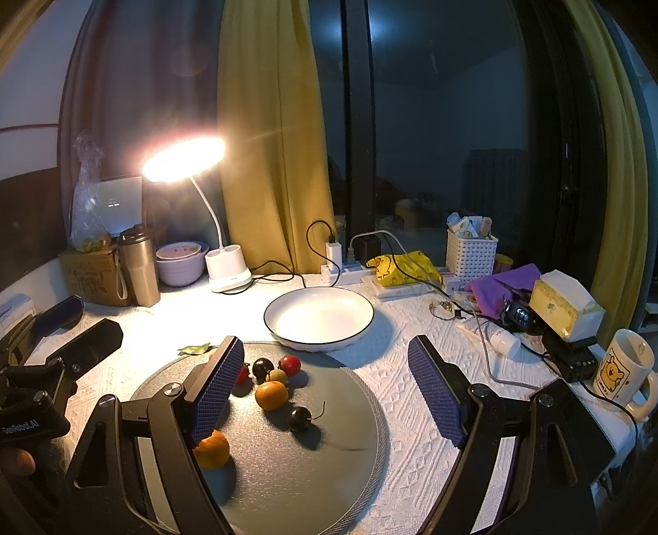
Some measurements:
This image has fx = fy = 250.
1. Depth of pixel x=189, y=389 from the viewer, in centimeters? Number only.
7.2
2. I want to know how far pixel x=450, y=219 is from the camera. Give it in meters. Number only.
0.521
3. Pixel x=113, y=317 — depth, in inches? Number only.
15.7
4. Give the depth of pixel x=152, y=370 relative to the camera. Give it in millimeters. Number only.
290
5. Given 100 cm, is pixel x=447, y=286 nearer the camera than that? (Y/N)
Y
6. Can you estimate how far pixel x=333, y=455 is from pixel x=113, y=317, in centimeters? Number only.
51.5
